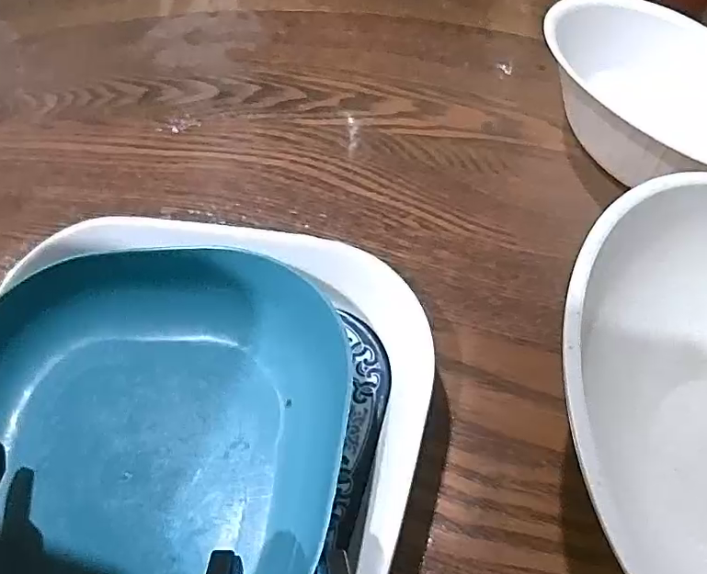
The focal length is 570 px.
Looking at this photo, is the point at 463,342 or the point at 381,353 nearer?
the point at 381,353

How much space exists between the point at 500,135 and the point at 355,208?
0.08 meters

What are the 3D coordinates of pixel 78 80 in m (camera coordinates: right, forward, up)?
(-0.151, 0.287, 0.128)

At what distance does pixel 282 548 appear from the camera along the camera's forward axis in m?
0.12

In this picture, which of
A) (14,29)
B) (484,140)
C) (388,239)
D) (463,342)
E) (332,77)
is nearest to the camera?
(463,342)

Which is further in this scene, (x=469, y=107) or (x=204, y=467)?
(x=469, y=107)

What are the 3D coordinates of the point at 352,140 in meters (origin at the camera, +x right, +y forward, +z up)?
(0.001, 0.236, 0.062)

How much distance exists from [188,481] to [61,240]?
0.10 metres

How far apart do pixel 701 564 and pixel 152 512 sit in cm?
16.4

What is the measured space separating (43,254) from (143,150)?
0.08 meters

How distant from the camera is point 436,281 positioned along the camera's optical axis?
0.20 metres

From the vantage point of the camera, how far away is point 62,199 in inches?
9.09

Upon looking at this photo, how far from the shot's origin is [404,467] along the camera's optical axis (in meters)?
0.14

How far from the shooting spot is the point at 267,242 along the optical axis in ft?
0.57

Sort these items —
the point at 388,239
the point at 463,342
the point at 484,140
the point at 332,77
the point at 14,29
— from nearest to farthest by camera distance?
1. the point at 463,342
2. the point at 388,239
3. the point at 484,140
4. the point at 332,77
5. the point at 14,29

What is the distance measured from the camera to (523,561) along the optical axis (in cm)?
14.3

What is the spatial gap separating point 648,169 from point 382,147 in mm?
106

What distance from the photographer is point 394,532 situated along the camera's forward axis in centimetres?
12.7

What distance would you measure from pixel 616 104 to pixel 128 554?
26.9 centimetres

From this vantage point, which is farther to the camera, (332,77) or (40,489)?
(332,77)

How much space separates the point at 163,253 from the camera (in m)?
0.16

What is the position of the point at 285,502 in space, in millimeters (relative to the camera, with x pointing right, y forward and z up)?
(-17, 133, -54)

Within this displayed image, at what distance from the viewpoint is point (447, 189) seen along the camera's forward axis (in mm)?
219
